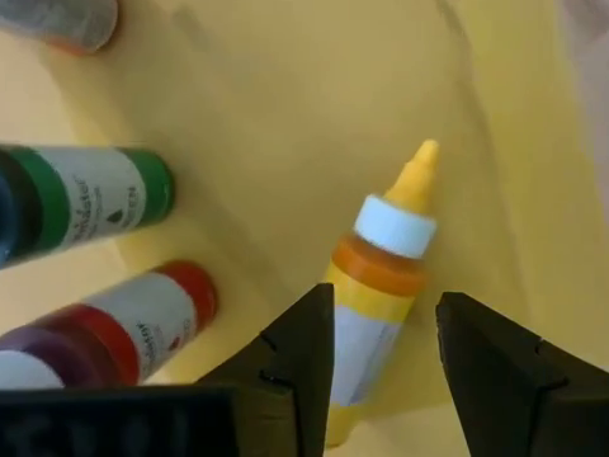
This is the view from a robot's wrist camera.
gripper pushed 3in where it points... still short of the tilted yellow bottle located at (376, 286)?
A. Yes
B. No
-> B
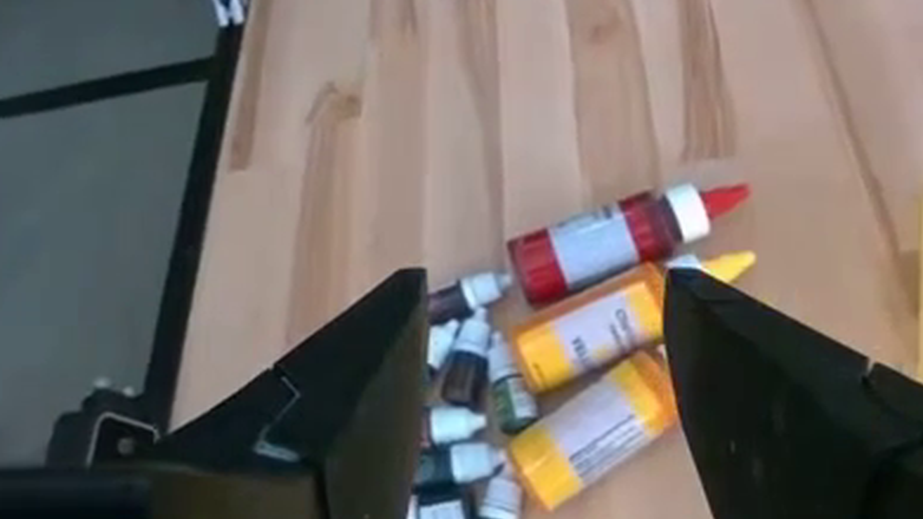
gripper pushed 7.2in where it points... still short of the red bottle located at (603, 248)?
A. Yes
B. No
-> A
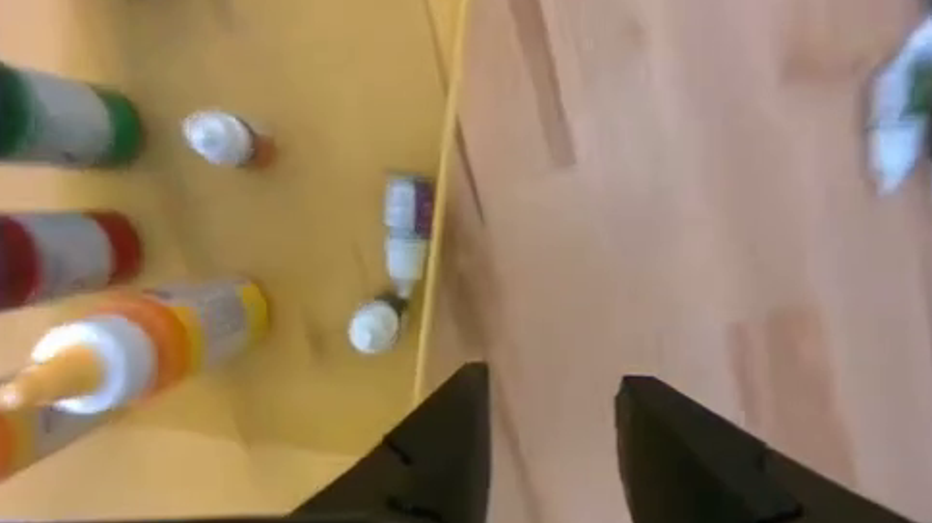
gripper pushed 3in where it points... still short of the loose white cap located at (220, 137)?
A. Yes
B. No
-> A
